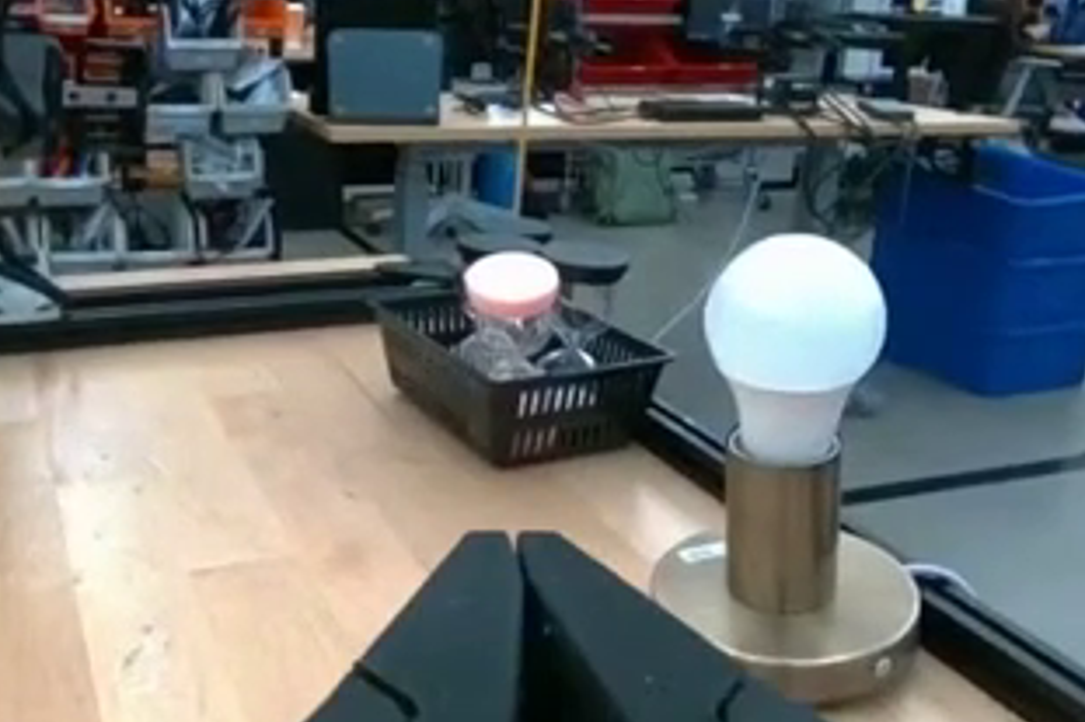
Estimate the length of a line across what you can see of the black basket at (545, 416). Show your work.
Actual size ≈ 15.1 cm
Opposite edges: (389, 362), (645, 414)
Size in the image = √((645 - 389)² + (414 - 362)²) = 261 px
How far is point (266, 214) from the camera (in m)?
2.45
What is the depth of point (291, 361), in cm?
71.0
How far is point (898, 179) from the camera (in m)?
3.21
